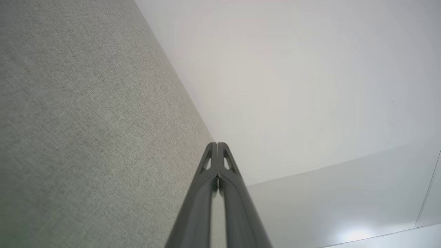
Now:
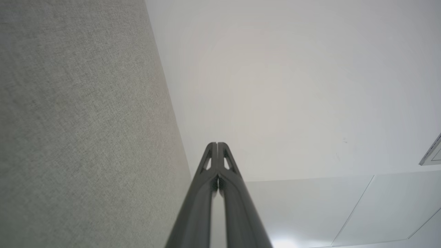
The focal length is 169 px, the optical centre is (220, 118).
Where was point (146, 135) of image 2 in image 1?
[185, 148]
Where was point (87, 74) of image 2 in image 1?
[127, 110]
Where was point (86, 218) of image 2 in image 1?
[152, 223]
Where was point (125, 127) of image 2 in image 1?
[166, 144]
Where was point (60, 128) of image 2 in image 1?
[118, 155]
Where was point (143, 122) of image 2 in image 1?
[179, 137]
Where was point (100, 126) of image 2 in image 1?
[146, 148]
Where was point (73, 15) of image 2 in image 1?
[106, 69]
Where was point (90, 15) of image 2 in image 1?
[118, 65]
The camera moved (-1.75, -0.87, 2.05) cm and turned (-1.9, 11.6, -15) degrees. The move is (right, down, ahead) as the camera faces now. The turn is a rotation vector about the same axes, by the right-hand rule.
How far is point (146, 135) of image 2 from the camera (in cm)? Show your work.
Same point in image 1: (185, 148)
Lens distortion: small
Without the rotation = (185, 148) rotated by (1.9, -11.6, 15) degrees = (141, 129)
Parallax in y = 129 - 135 = -6 px, too small to triangulate
Estimated depth ≈ 26.9 cm
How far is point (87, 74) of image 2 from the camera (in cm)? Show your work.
Same point in image 1: (127, 110)
Lens distortion: small
Without the rotation = (127, 110) rotated by (1.9, -11.6, 15) degrees = (83, 70)
Parallax in x = 83 - 87 = -4 px, too small to triangulate
Estimated depth ≈ 16.8 cm
